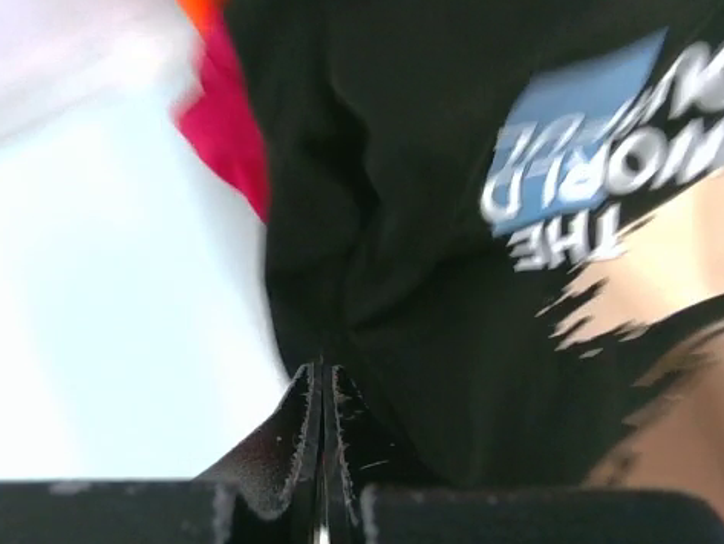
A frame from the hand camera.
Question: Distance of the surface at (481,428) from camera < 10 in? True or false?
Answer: true

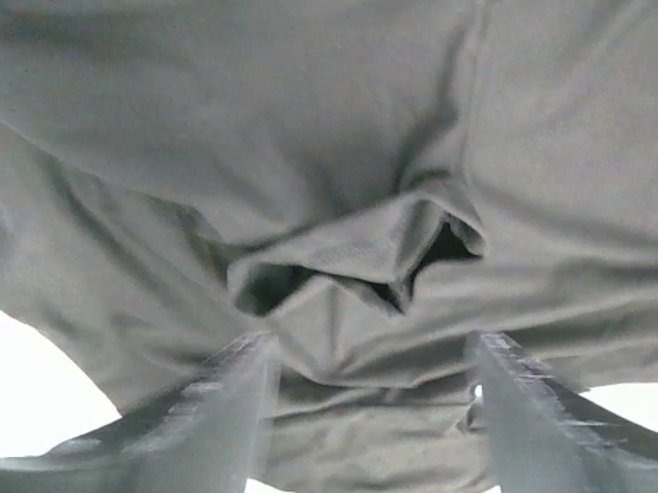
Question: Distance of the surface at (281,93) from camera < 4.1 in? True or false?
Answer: false

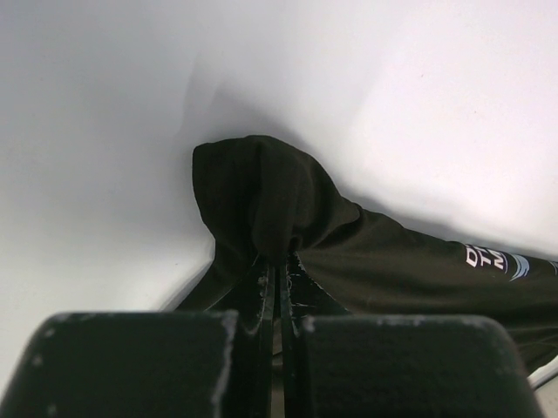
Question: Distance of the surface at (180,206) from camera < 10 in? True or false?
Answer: true

